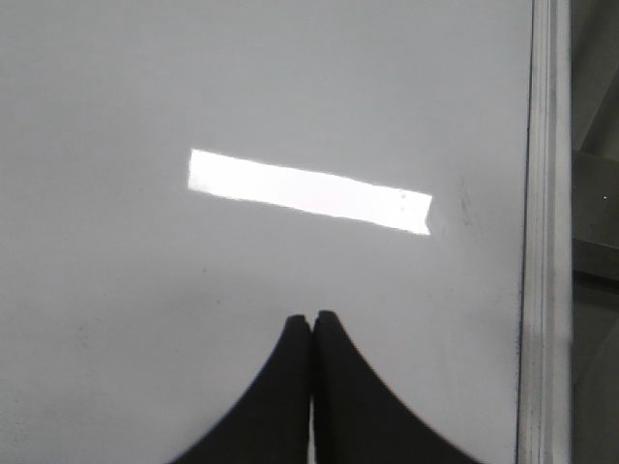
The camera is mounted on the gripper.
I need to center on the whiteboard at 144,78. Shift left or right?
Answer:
Left.
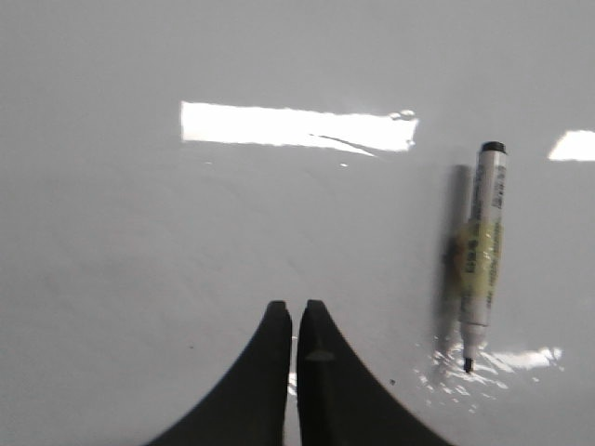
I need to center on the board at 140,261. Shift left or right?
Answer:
Left.
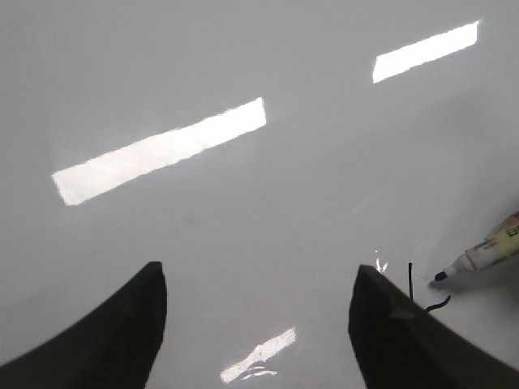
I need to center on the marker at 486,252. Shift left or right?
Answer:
Right.
